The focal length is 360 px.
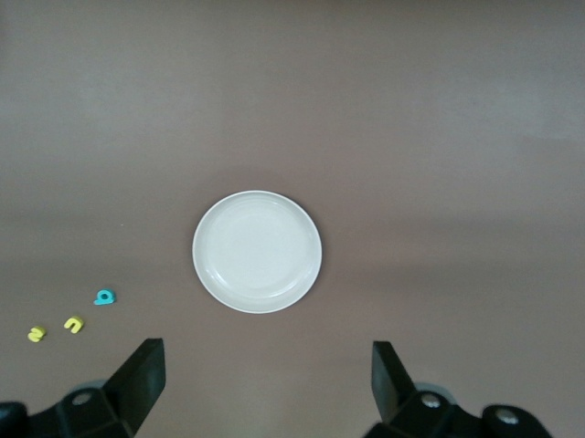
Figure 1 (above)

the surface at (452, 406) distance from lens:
10.3 centimetres.
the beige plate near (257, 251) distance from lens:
56.7 centimetres.
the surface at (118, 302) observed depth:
59.3 centimetres.
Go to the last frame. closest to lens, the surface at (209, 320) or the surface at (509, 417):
The surface at (509, 417).
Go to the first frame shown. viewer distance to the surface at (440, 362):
60.3 centimetres.
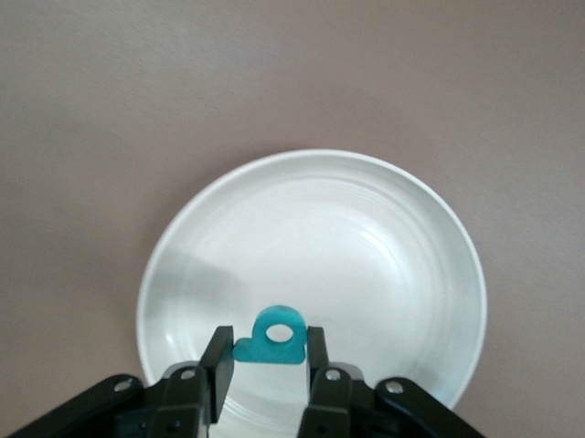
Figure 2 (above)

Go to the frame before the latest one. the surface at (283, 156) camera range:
54.0 centimetres.
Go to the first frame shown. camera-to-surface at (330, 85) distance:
51.9 centimetres.
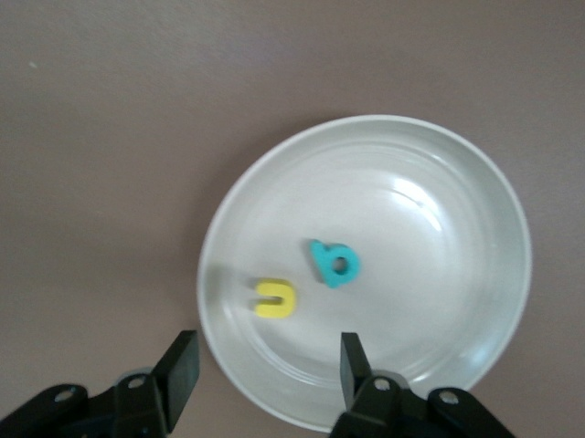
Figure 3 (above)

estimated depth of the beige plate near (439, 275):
23.0 centimetres.
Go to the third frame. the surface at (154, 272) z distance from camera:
21.7 centimetres.
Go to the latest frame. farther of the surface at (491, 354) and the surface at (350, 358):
The surface at (491, 354).
